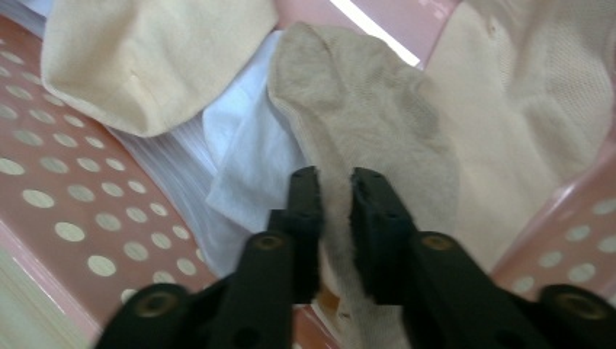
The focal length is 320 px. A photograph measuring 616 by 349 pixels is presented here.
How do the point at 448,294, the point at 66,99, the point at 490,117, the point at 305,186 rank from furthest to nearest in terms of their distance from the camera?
the point at 490,117 > the point at 66,99 > the point at 305,186 > the point at 448,294

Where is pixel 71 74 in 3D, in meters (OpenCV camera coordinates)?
(-0.098, -0.041, 0.130)

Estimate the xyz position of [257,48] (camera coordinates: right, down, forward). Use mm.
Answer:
(-23, -58, 146)

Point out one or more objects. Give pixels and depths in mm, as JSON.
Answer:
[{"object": "pink basket", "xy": [58, 218], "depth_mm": 100}, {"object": "beige sock", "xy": [363, 122], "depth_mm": 125}, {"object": "cream sock", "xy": [147, 60], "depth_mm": 143}]

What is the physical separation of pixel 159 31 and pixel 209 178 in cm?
7.1

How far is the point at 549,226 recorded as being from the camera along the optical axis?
0.140m

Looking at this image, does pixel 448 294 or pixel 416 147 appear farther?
pixel 416 147

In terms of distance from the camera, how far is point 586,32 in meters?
0.123

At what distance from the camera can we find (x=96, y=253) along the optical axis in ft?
0.328

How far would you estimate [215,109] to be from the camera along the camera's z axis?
5.62 inches

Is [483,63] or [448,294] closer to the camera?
[448,294]

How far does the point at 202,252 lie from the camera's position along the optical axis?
14.1cm

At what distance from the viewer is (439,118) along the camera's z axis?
0.466ft

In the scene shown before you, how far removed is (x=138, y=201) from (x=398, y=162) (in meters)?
0.112

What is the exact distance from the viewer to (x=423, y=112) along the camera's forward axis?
5.18 inches

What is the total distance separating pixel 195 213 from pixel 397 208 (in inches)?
4.15

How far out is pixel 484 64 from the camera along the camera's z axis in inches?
5.69
